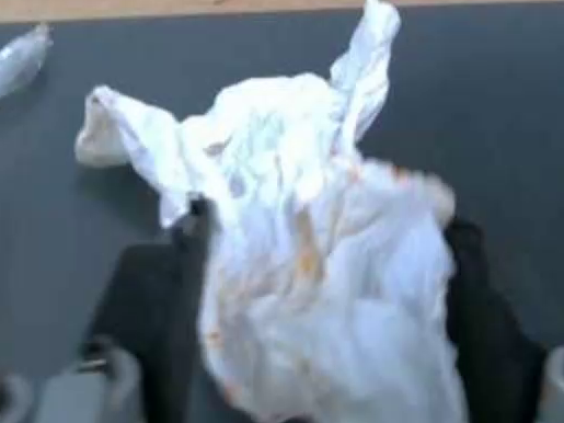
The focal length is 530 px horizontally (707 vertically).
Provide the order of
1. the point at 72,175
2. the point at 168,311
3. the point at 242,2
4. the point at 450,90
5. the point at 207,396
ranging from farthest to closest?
the point at 242,2 > the point at 450,90 > the point at 72,175 > the point at 207,396 > the point at 168,311

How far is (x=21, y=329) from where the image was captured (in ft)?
0.395

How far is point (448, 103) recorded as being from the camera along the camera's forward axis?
0.537ft

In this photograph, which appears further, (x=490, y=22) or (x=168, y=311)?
(x=490, y=22)

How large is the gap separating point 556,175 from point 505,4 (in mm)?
65

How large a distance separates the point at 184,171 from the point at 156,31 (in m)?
0.069

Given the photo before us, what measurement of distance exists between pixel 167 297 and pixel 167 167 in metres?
0.039

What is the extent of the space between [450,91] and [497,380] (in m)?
0.091

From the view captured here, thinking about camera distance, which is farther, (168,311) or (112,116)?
(112,116)

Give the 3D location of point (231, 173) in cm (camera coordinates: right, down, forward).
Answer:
(-1.2, -0.7, 12.9)

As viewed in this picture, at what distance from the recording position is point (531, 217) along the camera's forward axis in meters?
0.141

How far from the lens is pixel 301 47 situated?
178mm

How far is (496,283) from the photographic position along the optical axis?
101 millimetres

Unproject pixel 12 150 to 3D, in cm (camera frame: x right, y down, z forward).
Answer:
(-7.5, -1.3, 14.8)

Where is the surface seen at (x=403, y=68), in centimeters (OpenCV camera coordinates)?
(3.9, -3.4, 17.2)

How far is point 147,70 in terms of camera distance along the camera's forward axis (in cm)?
17.0

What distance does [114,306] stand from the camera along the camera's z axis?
0.304ft

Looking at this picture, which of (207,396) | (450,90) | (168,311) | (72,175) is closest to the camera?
(168,311)

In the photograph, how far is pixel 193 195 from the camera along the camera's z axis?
126 mm

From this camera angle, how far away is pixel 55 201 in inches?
5.49

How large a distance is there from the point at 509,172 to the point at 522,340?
69mm

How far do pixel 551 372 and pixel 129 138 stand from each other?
0.097 metres
